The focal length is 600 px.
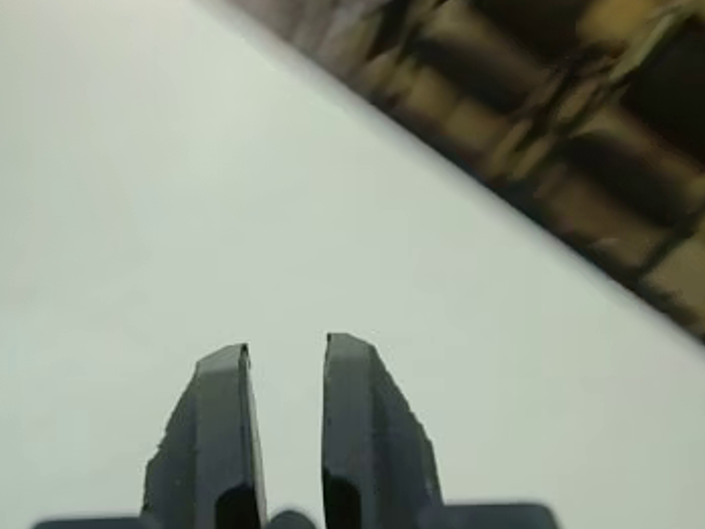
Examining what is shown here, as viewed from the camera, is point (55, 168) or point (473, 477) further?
point (55, 168)

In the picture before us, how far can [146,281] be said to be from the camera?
0.296 metres

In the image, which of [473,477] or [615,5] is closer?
[473,477]

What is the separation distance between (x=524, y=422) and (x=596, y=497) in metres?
0.055

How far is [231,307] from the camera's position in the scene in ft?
1.014

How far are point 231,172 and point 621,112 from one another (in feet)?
7.946

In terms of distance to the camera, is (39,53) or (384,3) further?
(384,3)

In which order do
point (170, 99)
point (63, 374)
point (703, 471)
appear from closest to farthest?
point (63, 374) < point (703, 471) < point (170, 99)

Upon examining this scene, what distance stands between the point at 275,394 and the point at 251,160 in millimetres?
229

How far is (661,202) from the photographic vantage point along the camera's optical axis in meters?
2.262

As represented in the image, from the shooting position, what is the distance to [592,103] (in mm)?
2569

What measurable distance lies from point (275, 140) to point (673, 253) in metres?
2.420

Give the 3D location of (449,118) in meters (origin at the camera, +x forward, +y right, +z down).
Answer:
(2.711, 0.399, -0.596)

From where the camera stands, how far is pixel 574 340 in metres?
0.458

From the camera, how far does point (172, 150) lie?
0.414 m

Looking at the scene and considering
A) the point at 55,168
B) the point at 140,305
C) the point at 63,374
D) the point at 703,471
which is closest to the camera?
the point at 63,374

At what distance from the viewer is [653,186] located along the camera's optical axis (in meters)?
2.322

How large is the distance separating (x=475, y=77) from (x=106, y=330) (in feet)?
7.367

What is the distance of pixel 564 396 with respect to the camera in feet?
1.277

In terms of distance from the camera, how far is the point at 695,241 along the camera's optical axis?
2.485 metres

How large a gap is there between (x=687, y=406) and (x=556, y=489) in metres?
0.207

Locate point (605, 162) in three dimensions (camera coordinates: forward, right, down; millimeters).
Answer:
(2317, 892, -347)

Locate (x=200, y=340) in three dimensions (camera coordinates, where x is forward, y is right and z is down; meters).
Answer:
(0.280, -0.072, 0.035)
